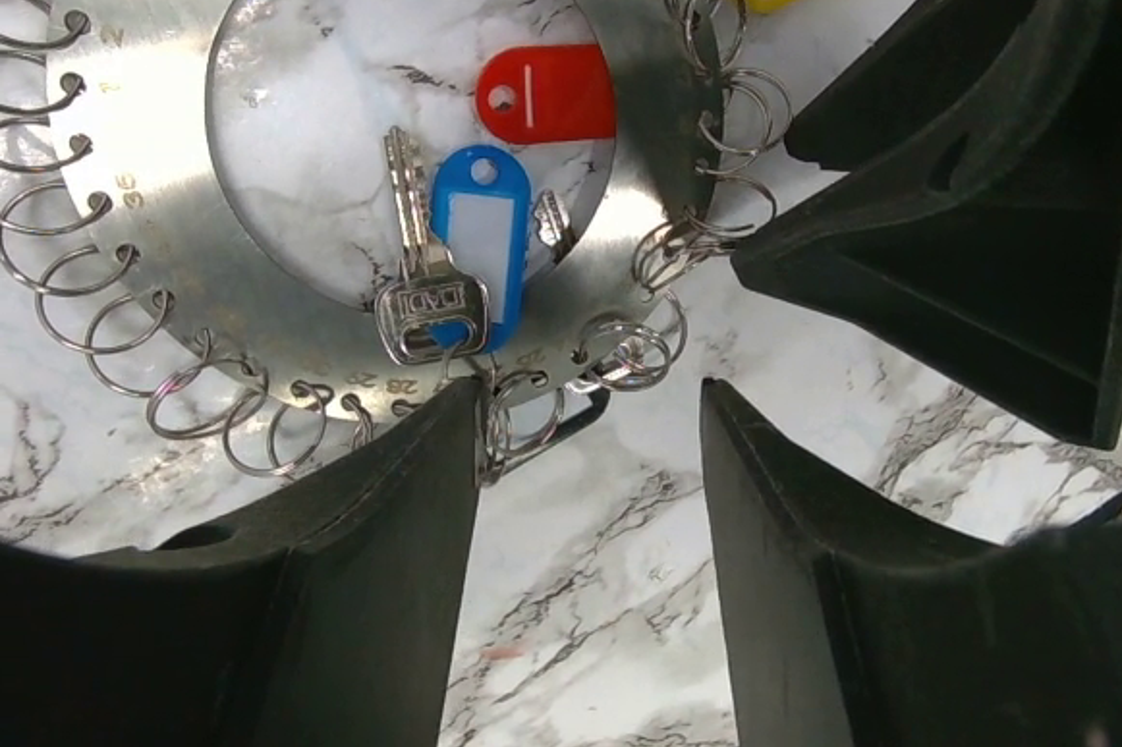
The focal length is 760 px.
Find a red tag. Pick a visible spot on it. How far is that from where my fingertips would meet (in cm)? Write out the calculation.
Where the fingertips would meet: at (590, 396), depth: about 14.9 cm
Red tag: at (537, 93), depth: about 17.1 cm
Forward = object depth - fingertip depth = 17.1 - 14.9 = 2.2 cm
Right of the fingertips: about -1.3 cm
Down from the fingertips: about -6.6 cm
Straight-line distance = sqrt(forward^2 + right^2 + down^2) = sqrt(2.2^2 + (-1.3)^2 + (-6.6)^2) = 7.1 cm
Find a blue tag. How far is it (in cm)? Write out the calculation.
Position in the image: (483, 190)
Edge pixels: (448, 246), (526, 251)
Size in the image = sqrt((526 - 448)^2 + (251 - 246)^2) = 78 px
Real size: about 1.8 cm
Depth = focal length * real size / size in the image = 760 * 1.8 / 78 = 17.5 cm
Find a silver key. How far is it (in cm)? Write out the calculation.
Position in the image: (555, 232)
Edge pixels: (539, 198), (567, 253)
Size in the image = sqrt((567 - 539)^2 + (253 - 198)^2) = 62 px
Real size: about 1.5 cm
Depth = focal length * real size / size in the image = 760 * 1.5 / 62 = 18.4 cm
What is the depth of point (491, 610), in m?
0.21
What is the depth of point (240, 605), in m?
0.06
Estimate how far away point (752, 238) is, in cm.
16.3
